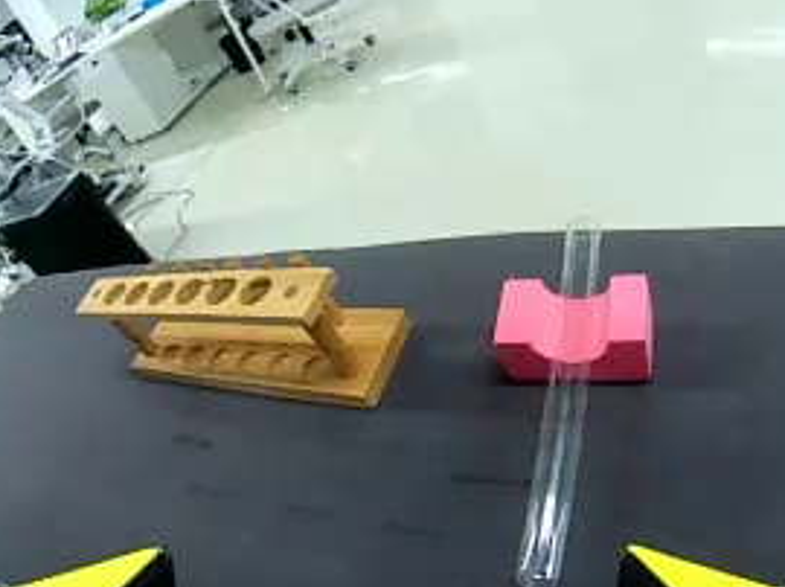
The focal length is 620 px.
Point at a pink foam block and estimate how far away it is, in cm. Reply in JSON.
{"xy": [609, 332], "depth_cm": 29.0}
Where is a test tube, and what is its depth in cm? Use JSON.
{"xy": [562, 408], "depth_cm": 31.6}
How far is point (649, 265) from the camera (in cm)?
35.3
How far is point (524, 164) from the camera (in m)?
1.879
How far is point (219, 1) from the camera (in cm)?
300.1
